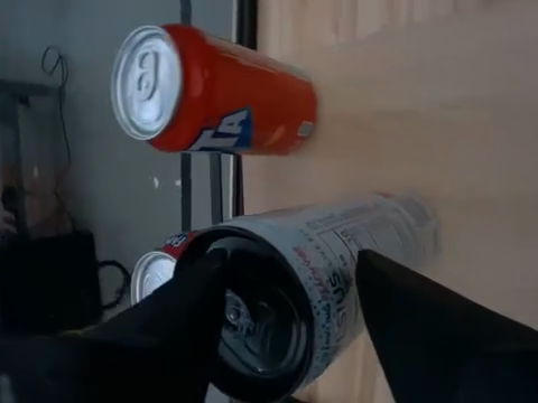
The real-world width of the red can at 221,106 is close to 55 mm.
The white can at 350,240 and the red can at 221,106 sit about 91 mm from each other.
